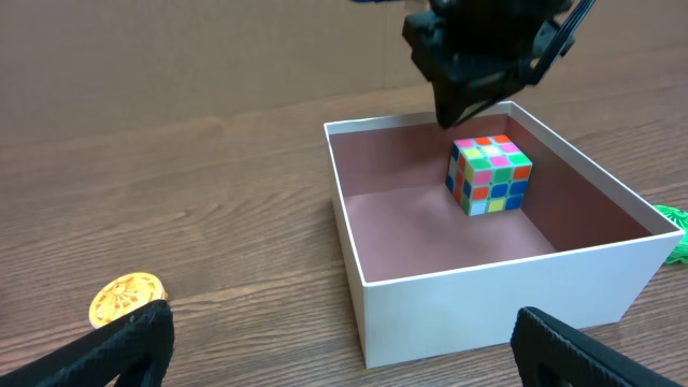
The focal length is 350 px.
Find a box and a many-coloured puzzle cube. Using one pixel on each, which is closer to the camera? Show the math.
Box: pixel (564, 256), depth ≈ 18.8 cm
Many-coloured puzzle cube: pixel (490, 167), depth ≈ 31.6 cm
Comparison: 18.8 < 31.6
Closer: box
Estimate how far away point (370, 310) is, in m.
0.18
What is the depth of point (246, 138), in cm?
50.3
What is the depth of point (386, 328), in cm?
19.9
